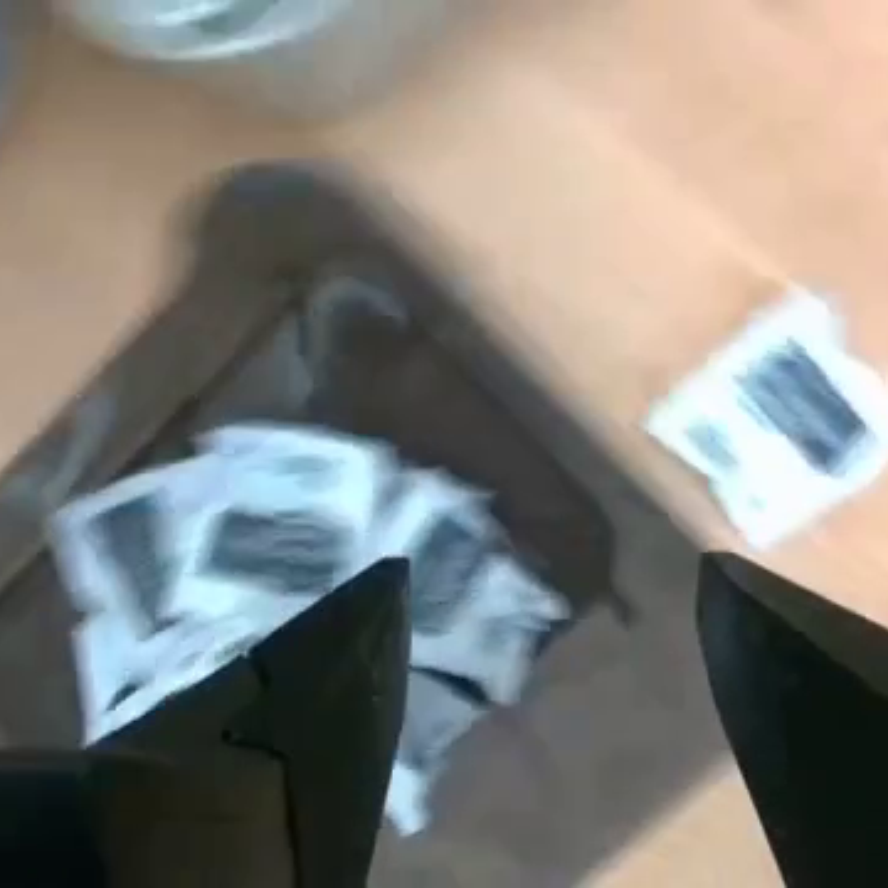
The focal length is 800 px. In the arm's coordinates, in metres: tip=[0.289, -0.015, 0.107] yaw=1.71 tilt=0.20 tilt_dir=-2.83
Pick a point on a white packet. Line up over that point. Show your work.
White packet: pixel (440, 714)
Spot straight below the gripper: (530, 452)
Error right in the image ≈ -0.025 m
Error up in the image ≈ -0.075 m
Image right, in the arm's axes = (cos(yaw), sin(yaw)) = (cos(1.71), sin(1.71)) = (-0.139, 0.990)
Image up, in the arm's axes = (-sin(yaw), cos(yaw)) = (-0.990, -0.139)
Move = error right × image right + error up × image up = -0.025 × (-0.139, 0.990) + (-0.075) × (-0.990, -0.139) = (0.078, -0.014) m
Goal = tip + move = (0.289, -0.015) + (0.078, -0.014) = (0.367, -0.029) m
Distance to move = √(0.078² + (-0.014)²) = 0.079 m
Lined up before moving (within 0.02 m)? 0.079 ≥ 0.02, so no
